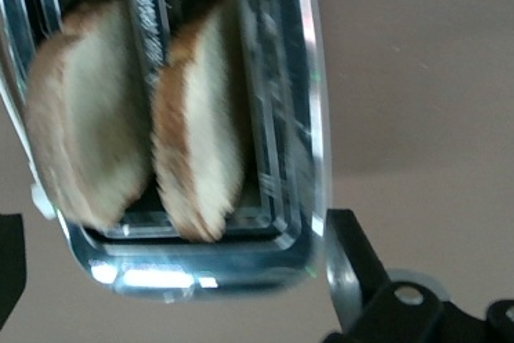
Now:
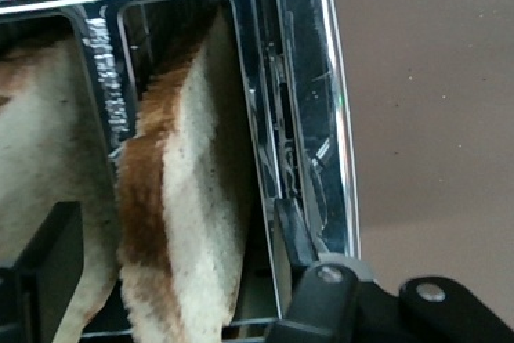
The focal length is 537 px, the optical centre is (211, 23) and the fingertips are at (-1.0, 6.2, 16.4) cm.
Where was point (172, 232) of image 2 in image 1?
[192, 131]
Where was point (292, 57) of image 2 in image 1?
[279, 16]
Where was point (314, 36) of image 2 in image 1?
[294, 2]
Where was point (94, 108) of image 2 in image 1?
[139, 50]
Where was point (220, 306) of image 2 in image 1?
[224, 197]
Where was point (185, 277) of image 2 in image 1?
[199, 165]
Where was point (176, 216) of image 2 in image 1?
[195, 121]
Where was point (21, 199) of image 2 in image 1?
[88, 107]
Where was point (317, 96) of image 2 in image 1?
[296, 44]
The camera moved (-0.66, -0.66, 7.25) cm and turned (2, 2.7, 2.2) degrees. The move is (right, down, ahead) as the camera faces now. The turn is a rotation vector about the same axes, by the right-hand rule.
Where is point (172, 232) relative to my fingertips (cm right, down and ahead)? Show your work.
Same point in image 1: (192, 131)
Lens distortion: small
With the camera's turn undone = (192, 131) rotated by (-2, -2.7, -2.2) degrees = (171, 152)
Parallax in y = 152 - 232 = -80 px
Pixels from centre = 152 - 23 = 129 px
Depth = (focal length · move down - pixels from centre · move ahead) / parallax = (537 · (-0.66) - 129 · 7.25) / (-80) = (-354.42 - 935.25) / (-80) = -1289.67 / (-80) = 16.1 cm
Right of the camera = (x - centre x) · depth / focal length = (172 - 211) · 16.1 / 537 = -1.2 cm
Down from the camera = (y - centre y) · depth / focal length = (232 - 23) · 16.1 / 537 = 6.3 cm
Offset = (right, down, depth) - fingertips = (-1.2, 6.3, 16.1) - (-1.0, 6.2, 16.4) = (-0.2, 0.1, -0.3) cm
Is that point where the fingertips would close? yes
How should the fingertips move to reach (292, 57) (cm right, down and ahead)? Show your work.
Same point in image 1: (279, 16)
Lens distortion: small
With the camera's turn undone = (279, 16) rotated by (-2, -2.7, -2.2) degrees = (253, 33)
Parallax in x = 253 - 292 = -39 px
Pixels from centre = 253 - 211 = 42 px
Depth = (focal length · move right - pixels from centre · move ahead) / parallax = (537 · (-0.66) - 42 · 7.25) / (-39) = (-354.42 - 304.5) / (-39) = -658.92 / (-39) = 16.9 cm
Right of the camera = (x - centre x) · depth / focal length = (292 - 211) · 16.9 / 537 = 2.5 cm
Down from the camera = (y - centre y) · depth / focal length = (57 - 23) · 16.9 / 537 = 1.1 cm
Offset = (right, down, depth) - fingertips = (2.5, 1.1, 16.9) - (-1.0, 6.2, 16.4) = (3.5, -5.1, 0.5) cm
Is that point where the fingertips would close? no
